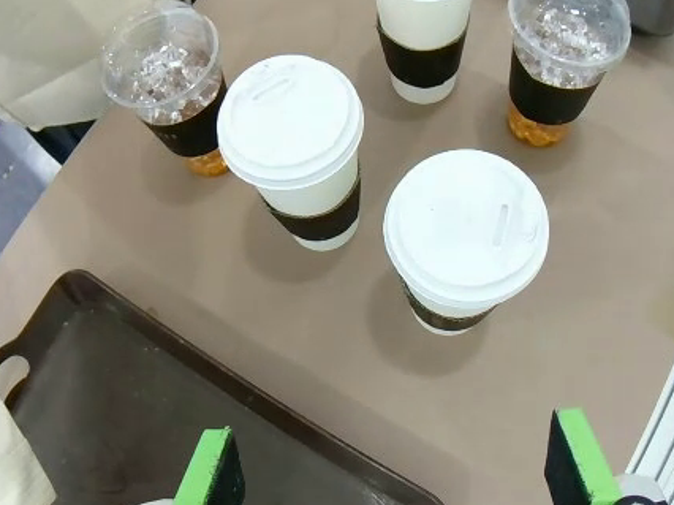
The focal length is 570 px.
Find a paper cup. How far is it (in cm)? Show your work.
Location: (464, 225)
Opposite edges: (429, 158), (501, 301)
Apparent size = sqrt((501 - 429)^2 + (301 - 158)^2) = 160 px
True size: about 8.8 cm
Depth = focal length * true size / apparent size = 570 * 8.8 / 160 = 31.4 cm
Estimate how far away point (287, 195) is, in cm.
35.3
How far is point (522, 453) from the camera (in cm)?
40.2
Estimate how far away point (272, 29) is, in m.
0.57
